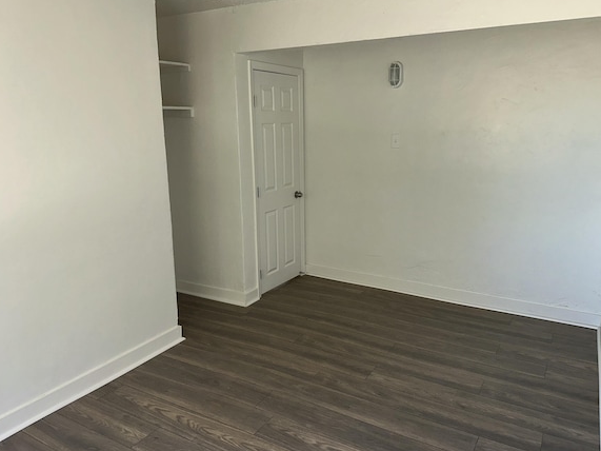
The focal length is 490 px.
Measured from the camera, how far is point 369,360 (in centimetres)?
311

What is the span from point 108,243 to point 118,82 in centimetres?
92

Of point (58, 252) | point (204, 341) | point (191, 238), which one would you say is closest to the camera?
point (58, 252)

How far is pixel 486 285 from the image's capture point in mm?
3930

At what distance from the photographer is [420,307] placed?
3990mm

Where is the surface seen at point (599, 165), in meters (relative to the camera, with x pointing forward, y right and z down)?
(3.34, 2.06, -0.41)

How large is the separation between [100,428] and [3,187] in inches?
50.0

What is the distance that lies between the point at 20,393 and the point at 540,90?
373 cm

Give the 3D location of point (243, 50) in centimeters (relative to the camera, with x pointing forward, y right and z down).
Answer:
(358, -41, -128)

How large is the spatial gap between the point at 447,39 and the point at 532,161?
112cm

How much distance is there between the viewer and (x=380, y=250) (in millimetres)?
4383

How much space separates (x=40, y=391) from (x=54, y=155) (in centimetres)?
123

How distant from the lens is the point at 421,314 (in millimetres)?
3838

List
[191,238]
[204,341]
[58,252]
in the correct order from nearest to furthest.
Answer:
[58,252] < [204,341] < [191,238]

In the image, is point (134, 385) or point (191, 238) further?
point (191, 238)

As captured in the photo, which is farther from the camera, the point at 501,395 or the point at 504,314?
the point at 504,314

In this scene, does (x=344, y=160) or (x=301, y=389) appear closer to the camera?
(x=301, y=389)

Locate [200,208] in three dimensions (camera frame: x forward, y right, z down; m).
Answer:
(4.13, -0.84, -0.15)

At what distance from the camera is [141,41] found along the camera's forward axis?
2907 mm

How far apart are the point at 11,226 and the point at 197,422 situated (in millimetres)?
1326

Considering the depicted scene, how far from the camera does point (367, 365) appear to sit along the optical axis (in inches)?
120

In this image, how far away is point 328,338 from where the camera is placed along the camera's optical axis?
3.43 meters

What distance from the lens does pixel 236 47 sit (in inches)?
142
